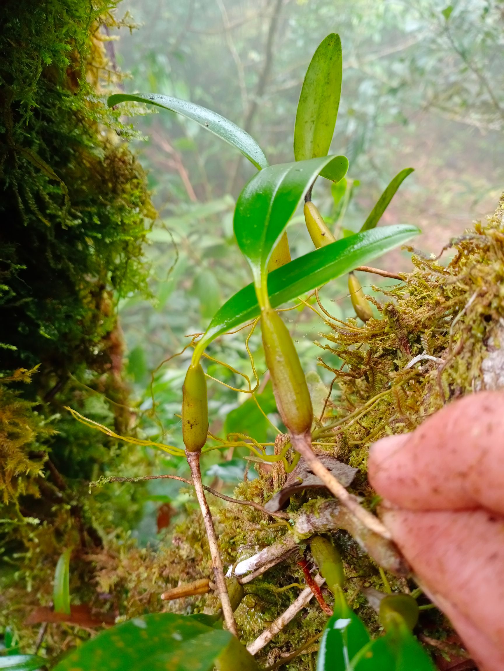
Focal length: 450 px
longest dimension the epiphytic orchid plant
About 0.121 meters
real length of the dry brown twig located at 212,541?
About 0.039 meters
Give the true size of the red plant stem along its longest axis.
About 0.012 meters
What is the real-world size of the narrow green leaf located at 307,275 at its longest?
About 0.048 meters
